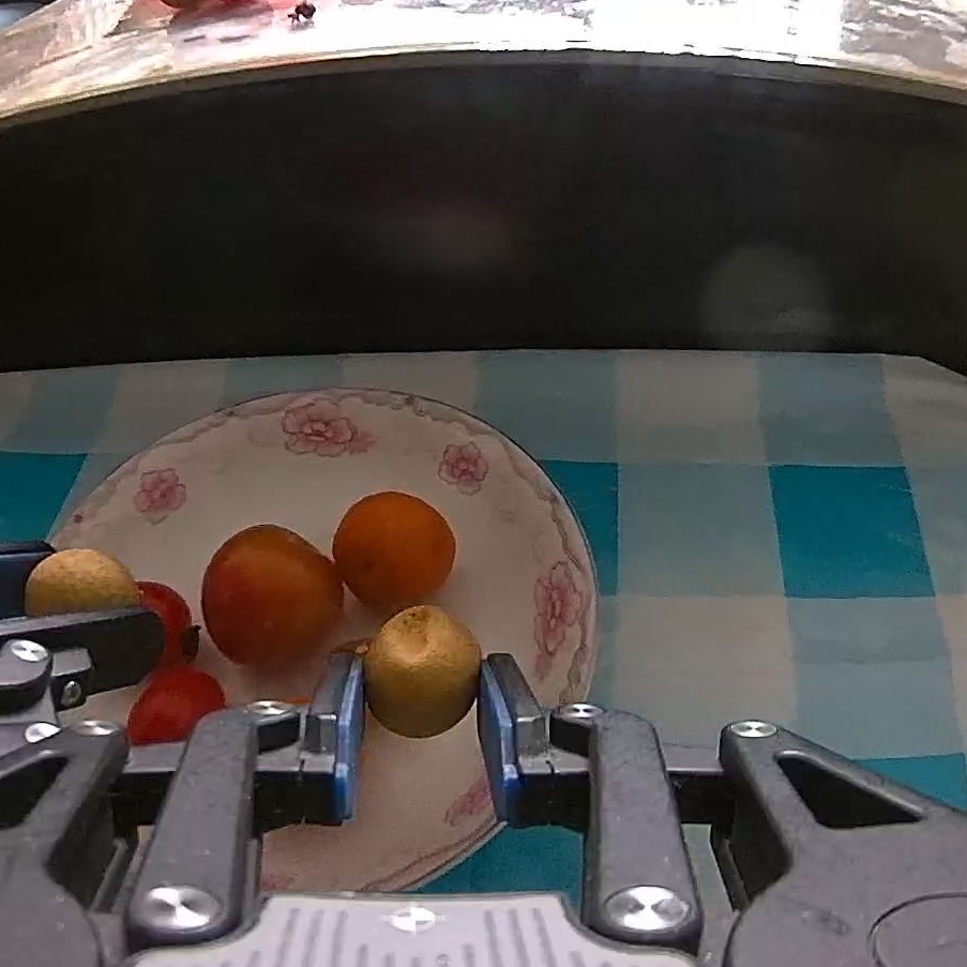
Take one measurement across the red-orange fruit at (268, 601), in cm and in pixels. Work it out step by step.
Physical size ~ 4.2 cm
Edge pixels: (224, 654), (314, 546)
Size in pixels = sqrt((314 - 224)**2 + (654 - 546)**2) = 141 px
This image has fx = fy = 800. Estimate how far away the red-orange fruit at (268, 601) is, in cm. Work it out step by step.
Distance from the camera = focal length * physical size / size in pixels = 800 * 4.2 / 141 = 23.8 cm
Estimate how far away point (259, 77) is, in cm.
23.0
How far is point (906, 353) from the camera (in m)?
0.278
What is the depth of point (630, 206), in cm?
25.4
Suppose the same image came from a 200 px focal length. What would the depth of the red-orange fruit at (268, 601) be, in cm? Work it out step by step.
Distance from the camera = focal length * physical size / size in pixels = 200 * 4.2 / 141 = 6.0 cm
